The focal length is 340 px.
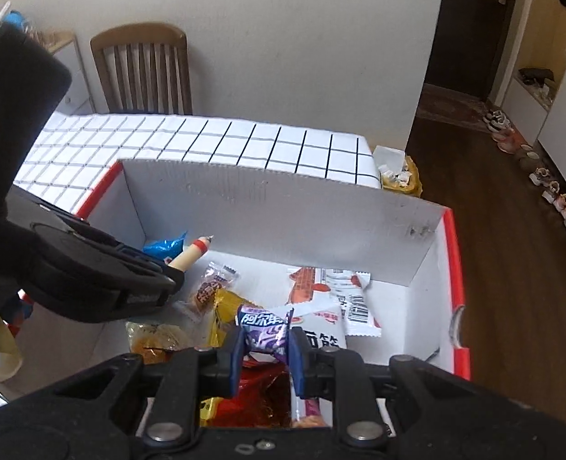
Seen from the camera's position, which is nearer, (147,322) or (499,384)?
(147,322)

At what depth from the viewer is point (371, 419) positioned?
5.9 cm

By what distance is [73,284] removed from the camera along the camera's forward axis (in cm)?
9.9

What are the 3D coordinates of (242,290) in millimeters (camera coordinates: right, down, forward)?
(-38, 56, 310)

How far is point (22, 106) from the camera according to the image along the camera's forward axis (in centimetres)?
7.3

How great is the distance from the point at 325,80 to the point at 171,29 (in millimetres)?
550

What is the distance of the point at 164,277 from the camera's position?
0.16 meters

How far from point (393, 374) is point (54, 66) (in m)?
0.14

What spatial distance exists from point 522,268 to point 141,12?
6.258ft

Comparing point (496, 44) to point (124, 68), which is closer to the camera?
point (124, 68)

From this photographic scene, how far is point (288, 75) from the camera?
1.11 metres

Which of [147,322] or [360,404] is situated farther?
[147,322]

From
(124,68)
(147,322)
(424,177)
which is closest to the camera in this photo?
(147,322)

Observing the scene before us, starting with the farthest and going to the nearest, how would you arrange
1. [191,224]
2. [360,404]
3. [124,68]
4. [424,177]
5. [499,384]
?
[424,177] > [124,68] > [499,384] > [191,224] > [360,404]

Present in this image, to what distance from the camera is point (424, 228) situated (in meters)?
0.26

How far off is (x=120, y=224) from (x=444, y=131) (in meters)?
2.27

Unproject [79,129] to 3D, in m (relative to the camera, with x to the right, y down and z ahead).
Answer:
(-0.364, -0.190, 0.516)

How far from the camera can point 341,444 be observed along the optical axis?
52 millimetres

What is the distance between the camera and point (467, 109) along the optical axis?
2.30 meters

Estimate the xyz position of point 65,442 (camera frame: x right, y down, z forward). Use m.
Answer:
(-0.039, 0.038, 0.042)

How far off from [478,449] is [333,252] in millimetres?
262

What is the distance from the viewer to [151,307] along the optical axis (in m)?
0.15

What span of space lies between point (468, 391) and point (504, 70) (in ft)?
10.01
